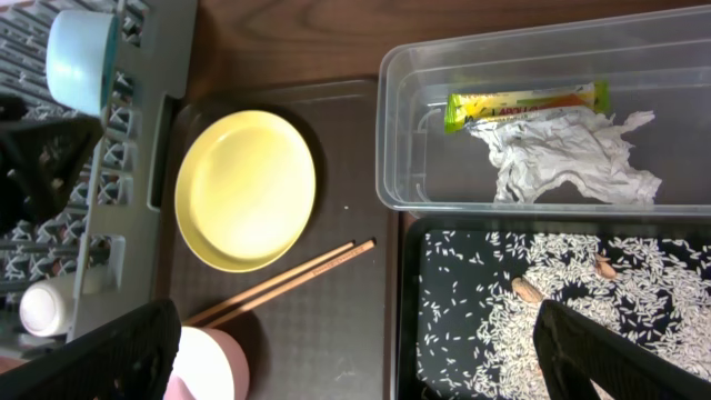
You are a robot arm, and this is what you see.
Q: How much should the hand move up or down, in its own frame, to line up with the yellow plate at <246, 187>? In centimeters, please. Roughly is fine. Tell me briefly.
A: The gripper should go 9cm down.
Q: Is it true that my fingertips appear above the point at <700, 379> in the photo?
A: Yes.
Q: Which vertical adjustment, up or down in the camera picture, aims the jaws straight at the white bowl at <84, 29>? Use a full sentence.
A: To point right at the white bowl at <84, 29>, the image-frame shift for the gripper is up.
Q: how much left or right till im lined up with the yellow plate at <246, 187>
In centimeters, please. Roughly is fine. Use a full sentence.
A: For the fingers to line up with the yellow plate, the hand should shift 13cm left.
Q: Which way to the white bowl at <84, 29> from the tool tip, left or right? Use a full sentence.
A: Relative to my fingers, the white bowl at <84, 29> is on my left.
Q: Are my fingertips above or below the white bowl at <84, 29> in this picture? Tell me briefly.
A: In the picture, the fingertips are below the white bowl at <84, 29>.
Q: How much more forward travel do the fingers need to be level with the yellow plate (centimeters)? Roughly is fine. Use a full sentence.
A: The yellow plate lies ahead of the gripper tips, along the gripper axis, by 32cm.
